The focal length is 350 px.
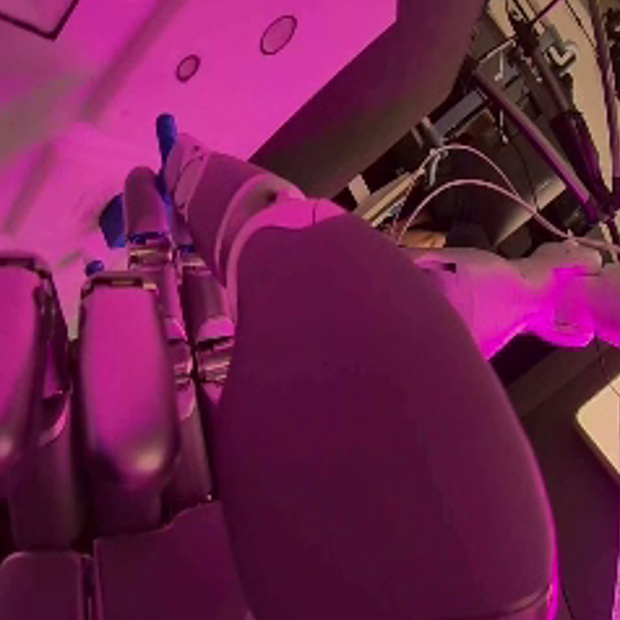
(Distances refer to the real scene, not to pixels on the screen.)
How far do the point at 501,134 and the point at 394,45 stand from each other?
1218mm

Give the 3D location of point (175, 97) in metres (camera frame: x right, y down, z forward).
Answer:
(-0.064, -0.083, 0.149)

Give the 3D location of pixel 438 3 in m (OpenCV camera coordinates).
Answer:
(0.120, -0.213, 0.254)

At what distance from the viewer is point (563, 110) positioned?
569 millimetres

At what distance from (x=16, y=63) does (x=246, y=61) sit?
112mm

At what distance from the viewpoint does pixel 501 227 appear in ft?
4.743

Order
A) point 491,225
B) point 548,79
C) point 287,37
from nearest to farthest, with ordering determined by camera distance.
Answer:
point 287,37
point 548,79
point 491,225

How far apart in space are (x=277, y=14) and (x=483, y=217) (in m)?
1.599

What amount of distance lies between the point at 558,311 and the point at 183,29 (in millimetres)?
507

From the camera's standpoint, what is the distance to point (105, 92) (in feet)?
0.387

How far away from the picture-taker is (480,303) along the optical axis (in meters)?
0.353

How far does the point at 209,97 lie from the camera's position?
0.167 m

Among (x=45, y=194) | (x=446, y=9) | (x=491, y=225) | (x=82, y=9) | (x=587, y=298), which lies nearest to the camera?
(x=82, y=9)

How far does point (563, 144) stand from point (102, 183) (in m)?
0.830

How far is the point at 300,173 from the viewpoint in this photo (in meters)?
0.410

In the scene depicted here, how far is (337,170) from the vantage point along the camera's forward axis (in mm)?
517

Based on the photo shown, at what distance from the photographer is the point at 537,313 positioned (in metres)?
0.412

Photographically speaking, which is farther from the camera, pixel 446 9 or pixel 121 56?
pixel 446 9

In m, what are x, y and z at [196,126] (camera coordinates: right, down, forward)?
(-0.064, -0.084, 0.182)

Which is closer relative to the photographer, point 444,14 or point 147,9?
point 147,9

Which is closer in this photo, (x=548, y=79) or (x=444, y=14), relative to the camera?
(x=444, y=14)

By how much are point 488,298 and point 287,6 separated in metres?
0.315

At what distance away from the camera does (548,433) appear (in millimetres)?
2285
